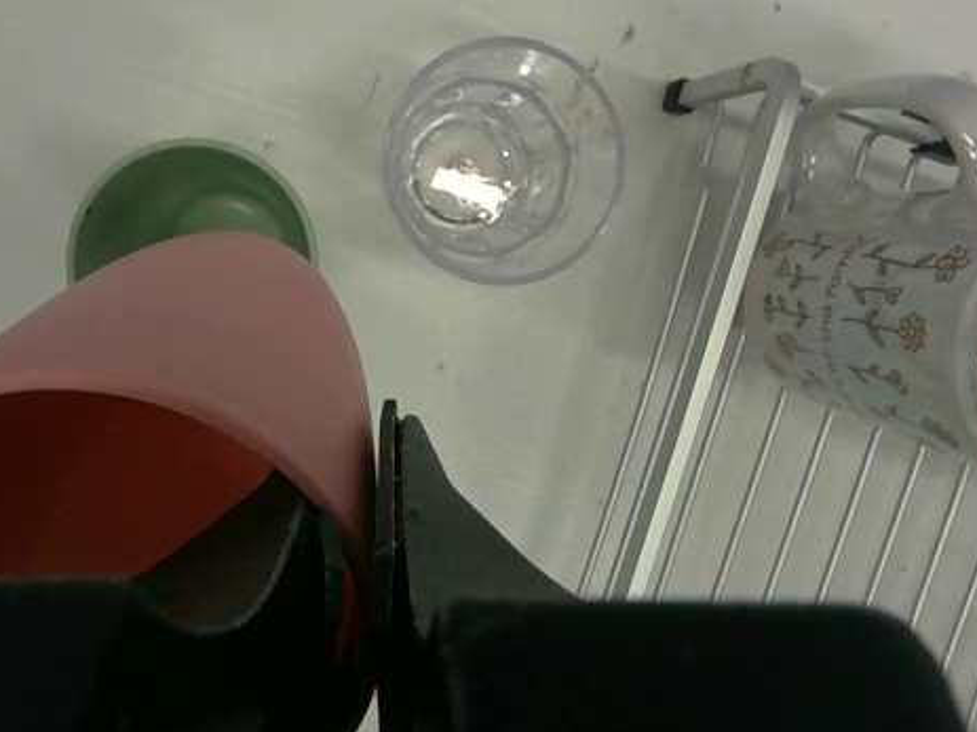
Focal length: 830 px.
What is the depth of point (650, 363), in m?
0.382
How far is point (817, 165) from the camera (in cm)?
30.6
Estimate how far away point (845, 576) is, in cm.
41.0
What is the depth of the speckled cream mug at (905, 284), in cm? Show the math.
Real size ≈ 11.0 cm
Edges: (905, 76), (905, 431)
Apparent size = 431 - 76 = 355 px
Distance = focal length · real size / apparent size = 830 · 11.0 / 355 = 25.7 cm
